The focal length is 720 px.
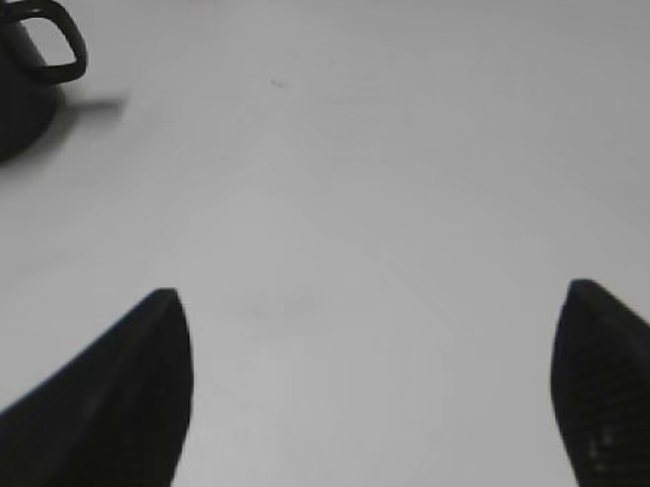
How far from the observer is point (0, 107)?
410 millimetres

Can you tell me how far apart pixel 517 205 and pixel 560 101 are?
0.277 feet

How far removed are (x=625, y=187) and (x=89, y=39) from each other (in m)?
0.356

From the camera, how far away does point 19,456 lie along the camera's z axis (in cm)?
7.8

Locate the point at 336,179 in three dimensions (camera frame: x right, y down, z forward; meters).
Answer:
(0.007, -0.036, 0.407)

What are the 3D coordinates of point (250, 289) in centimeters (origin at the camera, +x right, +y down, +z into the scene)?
(-3.7, 2.3, 37.2)

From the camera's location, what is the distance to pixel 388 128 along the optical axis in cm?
42.5

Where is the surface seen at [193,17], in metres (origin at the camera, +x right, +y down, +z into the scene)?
(-0.090, -0.156, 0.499)

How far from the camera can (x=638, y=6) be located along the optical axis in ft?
1.527

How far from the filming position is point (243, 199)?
1.329 ft

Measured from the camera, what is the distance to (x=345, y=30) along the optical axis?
0.478m

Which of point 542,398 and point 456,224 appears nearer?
point 542,398

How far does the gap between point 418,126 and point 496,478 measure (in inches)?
8.03

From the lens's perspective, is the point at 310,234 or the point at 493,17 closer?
the point at 310,234

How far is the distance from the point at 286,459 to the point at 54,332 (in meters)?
0.134

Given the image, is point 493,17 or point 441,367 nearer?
point 441,367

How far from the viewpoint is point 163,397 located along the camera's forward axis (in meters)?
0.110

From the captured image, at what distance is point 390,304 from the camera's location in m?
0.359

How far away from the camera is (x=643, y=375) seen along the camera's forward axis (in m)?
0.088

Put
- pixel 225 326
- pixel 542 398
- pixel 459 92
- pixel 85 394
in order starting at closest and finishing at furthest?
pixel 85 394 → pixel 542 398 → pixel 225 326 → pixel 459 92

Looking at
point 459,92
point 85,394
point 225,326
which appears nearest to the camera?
point 85,394

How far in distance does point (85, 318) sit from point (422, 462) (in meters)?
0.178

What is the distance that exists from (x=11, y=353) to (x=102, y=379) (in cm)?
30.2
